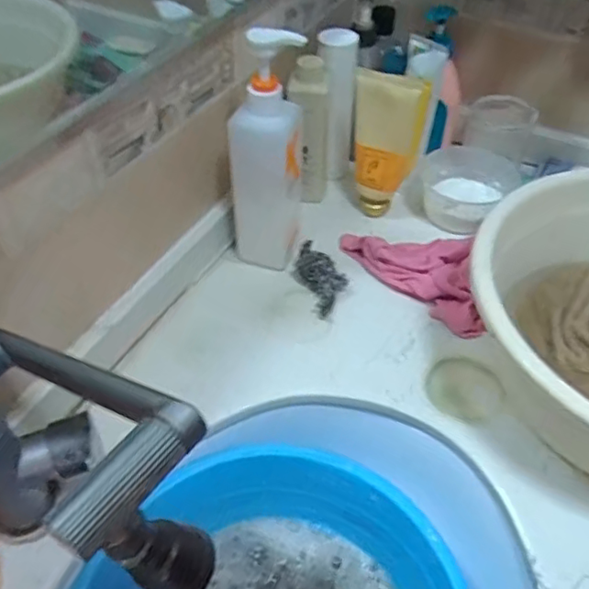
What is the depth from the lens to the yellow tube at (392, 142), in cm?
68.7
